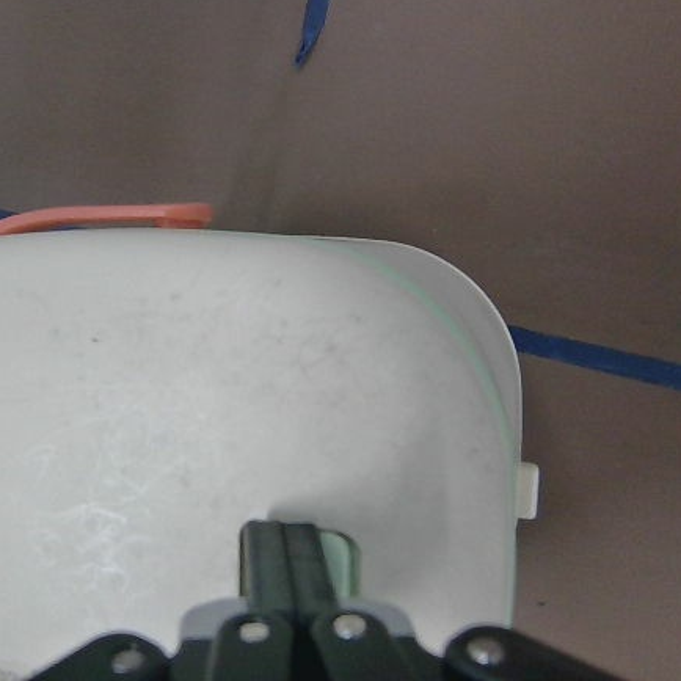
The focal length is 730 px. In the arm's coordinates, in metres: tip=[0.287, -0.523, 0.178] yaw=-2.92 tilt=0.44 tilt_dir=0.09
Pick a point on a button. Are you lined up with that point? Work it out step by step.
Button: at (353, 564)
Where the gripper would land: (428, 418)
Error right in the image: about 0.015 m (measured in the arm's xy plane; from this camera angle, the point appears left of the landing spot)
Error up in the image: about 0.002 m
Image right, in the arm's axes = (cos(yaw), sin(yaw)) = (cos(-2.92), sin(-2.92)) = (-0.976, -0.220)
Image up, in the arm's axes = (-sin(yaw), cos(yaw)) = (0.220, -0.976)
Move = error right * image right + error up * image up = 0.015 * (-0.976, -0.220) + 0.002 * (0.220, -0.976) = (-0.014, -0.005) m
Goal = tip + move = (0.287, -0.523) + (-0.014, -0.005) = (0.273, -0.528) m
Length of the move = sqrt((-0.014)^2 + (-0.005)^2) = 0.015 m
Lined up (within 0.02 m)? 0.015 < 0.02, so yes
